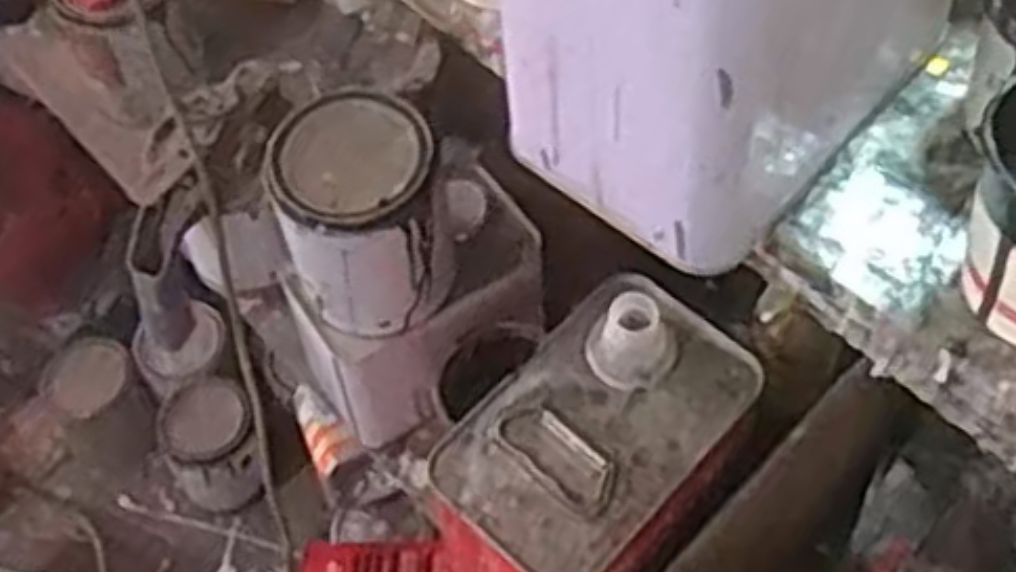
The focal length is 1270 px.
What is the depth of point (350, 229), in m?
0.777
